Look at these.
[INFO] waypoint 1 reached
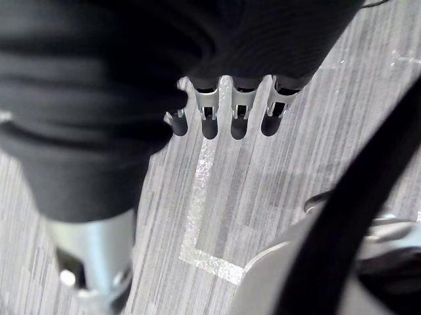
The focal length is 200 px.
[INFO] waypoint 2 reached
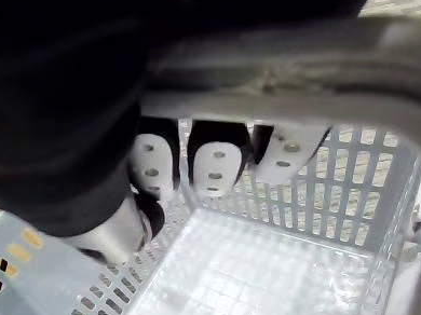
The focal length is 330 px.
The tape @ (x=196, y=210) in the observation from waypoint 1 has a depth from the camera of 61 centimeters.
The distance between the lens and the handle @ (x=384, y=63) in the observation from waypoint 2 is 5 centimeters.
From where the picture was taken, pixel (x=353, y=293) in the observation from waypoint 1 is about 9 centimeters away.
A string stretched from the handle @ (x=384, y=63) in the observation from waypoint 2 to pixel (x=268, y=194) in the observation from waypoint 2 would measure 29 centimeters.
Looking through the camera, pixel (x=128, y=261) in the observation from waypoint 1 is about 7 centimeters away.
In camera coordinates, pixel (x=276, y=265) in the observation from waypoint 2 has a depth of 34 centimeters.
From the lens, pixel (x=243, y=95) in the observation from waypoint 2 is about 6 centimeters away.
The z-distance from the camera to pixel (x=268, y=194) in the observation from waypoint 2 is 34 centimeters.
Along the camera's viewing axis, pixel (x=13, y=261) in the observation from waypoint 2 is 19 centimeters out.
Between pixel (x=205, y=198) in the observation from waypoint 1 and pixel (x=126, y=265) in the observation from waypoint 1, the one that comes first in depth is pixel (x=126, y=265) in the observation from waypoint 1.
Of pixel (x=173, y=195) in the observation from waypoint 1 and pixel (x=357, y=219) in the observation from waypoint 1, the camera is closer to pixel (x=357, y=219) in the observation from waypoint 1.
